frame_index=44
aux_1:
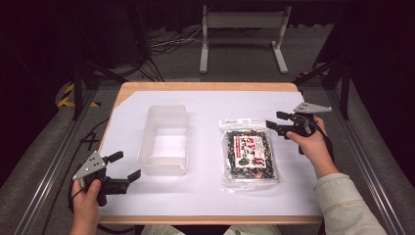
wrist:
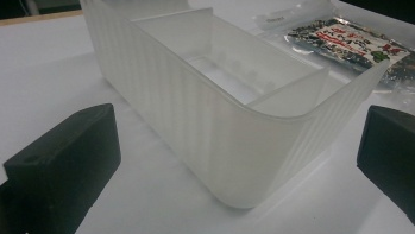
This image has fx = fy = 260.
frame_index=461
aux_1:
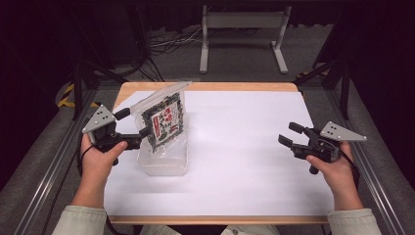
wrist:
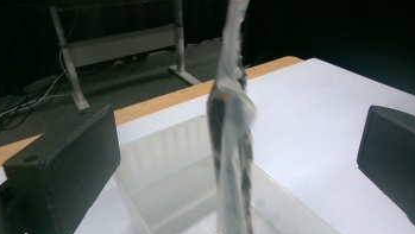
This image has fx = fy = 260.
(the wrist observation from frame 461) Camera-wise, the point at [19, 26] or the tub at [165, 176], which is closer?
The tub at [165, 176].
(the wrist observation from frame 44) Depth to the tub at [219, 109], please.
12.2cm.
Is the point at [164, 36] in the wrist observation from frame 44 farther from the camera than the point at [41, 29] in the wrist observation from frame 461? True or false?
False.
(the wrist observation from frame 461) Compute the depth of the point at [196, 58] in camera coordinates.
225.8cm.
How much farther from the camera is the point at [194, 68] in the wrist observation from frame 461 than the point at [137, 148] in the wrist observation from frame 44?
189.3cm.
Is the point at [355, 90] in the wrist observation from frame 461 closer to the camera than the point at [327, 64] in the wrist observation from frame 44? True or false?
False.
